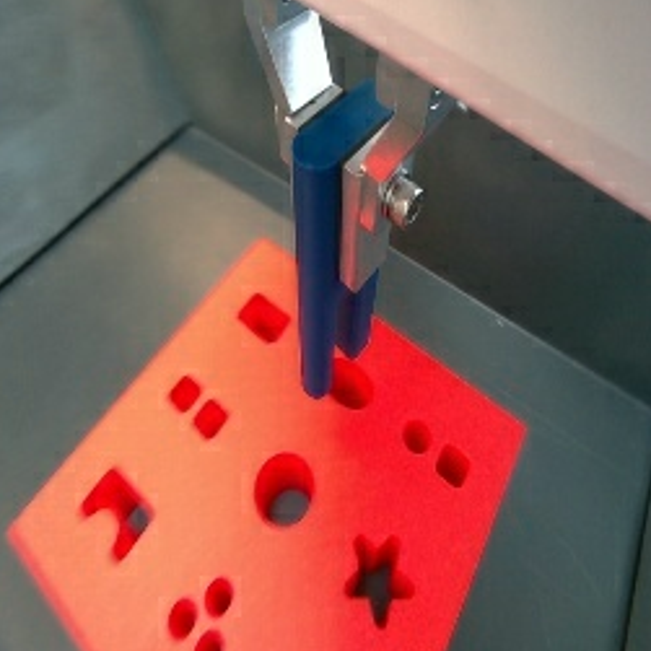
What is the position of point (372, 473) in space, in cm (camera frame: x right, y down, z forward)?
(2.9, 6.9, 25.0)

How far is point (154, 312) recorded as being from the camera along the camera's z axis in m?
0.369

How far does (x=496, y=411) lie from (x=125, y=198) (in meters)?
0.404

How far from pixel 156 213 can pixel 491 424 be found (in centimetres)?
36.0

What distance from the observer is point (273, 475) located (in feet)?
0.876

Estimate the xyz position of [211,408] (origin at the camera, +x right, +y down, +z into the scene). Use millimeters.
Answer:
(-78, 43, 276)

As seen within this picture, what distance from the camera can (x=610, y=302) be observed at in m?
0.313

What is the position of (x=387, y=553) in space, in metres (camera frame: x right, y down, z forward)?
(0.037, 0.102, 0.241)

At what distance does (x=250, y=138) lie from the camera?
0.452m

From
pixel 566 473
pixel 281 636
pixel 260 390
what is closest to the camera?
pixel 281 636

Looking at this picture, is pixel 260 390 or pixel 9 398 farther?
pixel 9 398

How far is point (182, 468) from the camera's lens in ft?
0.824

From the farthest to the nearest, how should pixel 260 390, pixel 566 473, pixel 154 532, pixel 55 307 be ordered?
pixel 55 307 → pixel 566 473 → pixel 260 390 → pixel 154 532

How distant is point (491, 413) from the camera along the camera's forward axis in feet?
0.884

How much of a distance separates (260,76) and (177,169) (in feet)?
0.436

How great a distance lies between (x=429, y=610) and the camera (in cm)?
21.6

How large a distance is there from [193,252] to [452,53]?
36.7cm

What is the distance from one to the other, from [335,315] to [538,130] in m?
0.099

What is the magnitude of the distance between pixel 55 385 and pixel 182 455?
16.0 cm

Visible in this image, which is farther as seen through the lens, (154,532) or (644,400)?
(644,400)

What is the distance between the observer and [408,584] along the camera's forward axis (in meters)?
0.224

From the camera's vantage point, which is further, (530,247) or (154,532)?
(530,247)

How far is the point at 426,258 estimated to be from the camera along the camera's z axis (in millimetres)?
387
